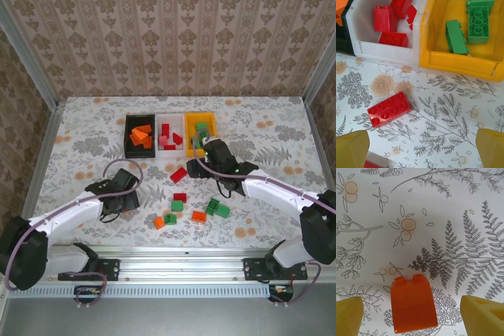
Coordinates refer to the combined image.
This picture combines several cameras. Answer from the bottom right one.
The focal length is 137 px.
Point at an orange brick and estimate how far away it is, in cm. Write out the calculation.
Pixel: (413, 308)
Edges: (391, 306), (433, 299)
Span in pixels = sqrt((433 - 391)^2 + (306 - 299)^2) = 43 px
Physical span ≈ 3.1 cm
Depth = focal length * physical span / span in pixels = 137 * 3.1 / 43 = 9.9 cm
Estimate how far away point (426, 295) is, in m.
0.102
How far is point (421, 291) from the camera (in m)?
0.104
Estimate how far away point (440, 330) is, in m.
0.131
